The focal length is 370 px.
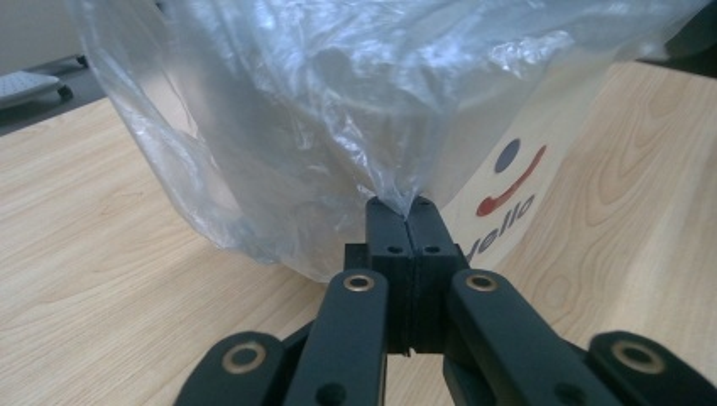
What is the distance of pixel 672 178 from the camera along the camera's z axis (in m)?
0.283

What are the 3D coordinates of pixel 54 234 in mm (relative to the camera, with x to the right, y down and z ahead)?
(-219, 22, 261)

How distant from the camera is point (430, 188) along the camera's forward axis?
0.117 metres

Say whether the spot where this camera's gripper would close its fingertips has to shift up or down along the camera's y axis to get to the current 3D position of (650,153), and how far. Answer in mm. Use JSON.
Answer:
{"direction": "up", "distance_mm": 50}

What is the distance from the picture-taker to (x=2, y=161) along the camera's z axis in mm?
324

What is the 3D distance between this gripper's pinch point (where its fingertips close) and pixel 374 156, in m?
0.023

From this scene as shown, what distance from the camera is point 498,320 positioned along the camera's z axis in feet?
0.201

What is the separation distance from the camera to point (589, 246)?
23.9 cm

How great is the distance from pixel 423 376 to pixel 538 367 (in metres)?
0.150

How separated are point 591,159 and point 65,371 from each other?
1.259 feet

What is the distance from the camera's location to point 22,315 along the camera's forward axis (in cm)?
21.6

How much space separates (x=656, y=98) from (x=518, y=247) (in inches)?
10.54

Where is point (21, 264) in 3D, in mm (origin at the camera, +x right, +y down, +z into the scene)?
(-225, 41, 242)

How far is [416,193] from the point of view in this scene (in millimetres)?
111

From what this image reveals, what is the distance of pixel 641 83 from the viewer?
1.275 feet

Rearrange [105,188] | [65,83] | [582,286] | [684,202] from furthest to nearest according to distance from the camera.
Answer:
[65,83]
[105,188]
[684,202]
[582,286]

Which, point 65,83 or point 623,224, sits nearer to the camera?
point 623,224

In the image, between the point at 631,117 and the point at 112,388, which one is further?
the point at 631,117

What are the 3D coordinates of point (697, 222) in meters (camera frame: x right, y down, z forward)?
(0.233, 0.013, 0.252)

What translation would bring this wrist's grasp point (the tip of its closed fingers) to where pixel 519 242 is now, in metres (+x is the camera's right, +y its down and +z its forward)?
(0.096, 0.019, 0.130)

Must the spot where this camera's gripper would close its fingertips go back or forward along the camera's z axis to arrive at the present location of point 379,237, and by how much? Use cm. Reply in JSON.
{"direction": "back", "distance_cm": 2.6}

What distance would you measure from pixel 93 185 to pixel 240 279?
17.1cm

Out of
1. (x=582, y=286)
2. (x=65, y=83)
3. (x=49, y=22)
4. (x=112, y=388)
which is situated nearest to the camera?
(x=112, y=388)

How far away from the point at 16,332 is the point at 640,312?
0.354 m

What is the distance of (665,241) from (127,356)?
335 mm

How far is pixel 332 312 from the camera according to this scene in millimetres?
64

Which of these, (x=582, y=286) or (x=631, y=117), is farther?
(x=631, y=117)
